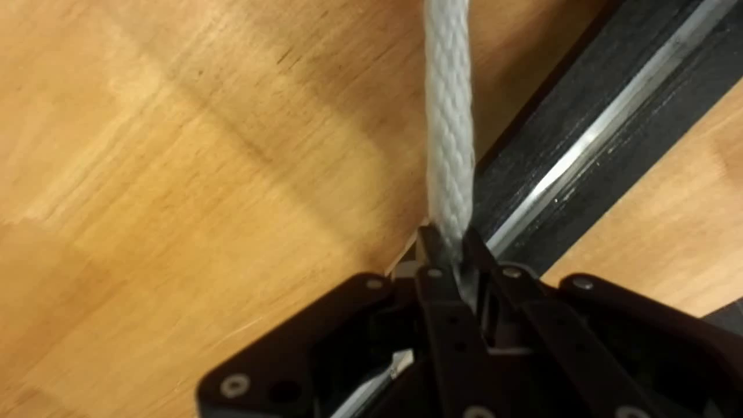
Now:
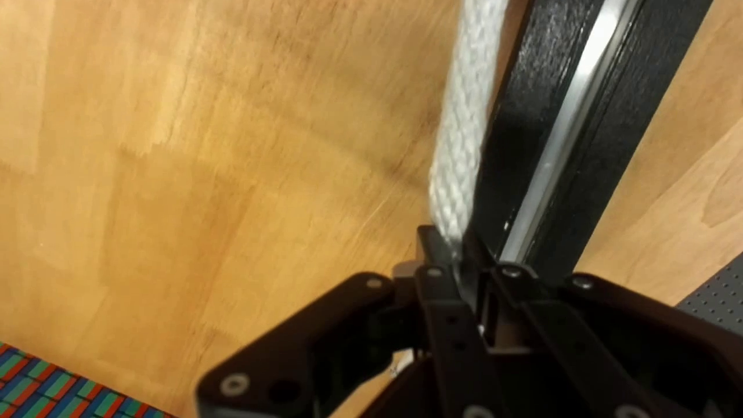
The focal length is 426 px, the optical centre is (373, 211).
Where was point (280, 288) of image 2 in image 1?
[124, 368]
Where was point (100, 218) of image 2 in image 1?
out of view
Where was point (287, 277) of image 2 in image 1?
[135, 361]
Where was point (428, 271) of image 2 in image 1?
on the gripper
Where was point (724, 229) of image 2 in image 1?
hidden
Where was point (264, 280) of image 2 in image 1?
[110, 359]
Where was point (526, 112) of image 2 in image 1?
hidden
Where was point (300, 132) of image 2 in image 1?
[191, 252]
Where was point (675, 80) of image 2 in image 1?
hidden
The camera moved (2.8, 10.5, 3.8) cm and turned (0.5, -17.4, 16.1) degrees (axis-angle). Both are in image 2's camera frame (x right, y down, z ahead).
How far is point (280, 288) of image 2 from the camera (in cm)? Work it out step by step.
Match in image 1: (124, 368)
Lens distortion: small
Without the rotation = (124, 368) rotated by (-0.5, 17.4, -16.1) degrees = (320, 396)
Disparity in y = 396 - 288 = 108 px
Pixels from centre = 396 - 211 = 185 px
Depth = (focal length * move down - pixels from centre * move ahead) / disparity = (426 * 10.5 - 185 * 3.8) / 108 = (4473 - 703) / 108 = 3770 / 108 = 34.9 cm
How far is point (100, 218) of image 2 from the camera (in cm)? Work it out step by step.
Match in image 1: out of view, so can't triangulate
Depth by eye: about 33.6 cm
